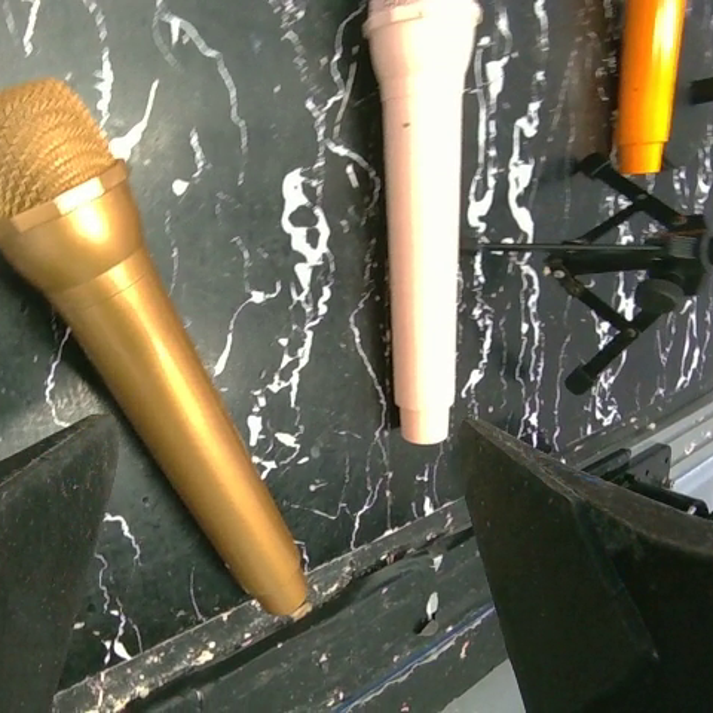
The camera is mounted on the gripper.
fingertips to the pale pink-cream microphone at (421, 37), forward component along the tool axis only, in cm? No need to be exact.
18 cm

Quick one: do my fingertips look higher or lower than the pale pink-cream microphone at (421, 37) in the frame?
lower

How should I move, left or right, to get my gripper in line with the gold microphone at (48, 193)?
left

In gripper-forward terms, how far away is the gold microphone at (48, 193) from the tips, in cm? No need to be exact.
6 cm

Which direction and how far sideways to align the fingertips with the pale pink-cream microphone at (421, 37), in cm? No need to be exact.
6 cm right

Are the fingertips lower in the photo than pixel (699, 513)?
no

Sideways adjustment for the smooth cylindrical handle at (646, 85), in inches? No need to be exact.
9 in right

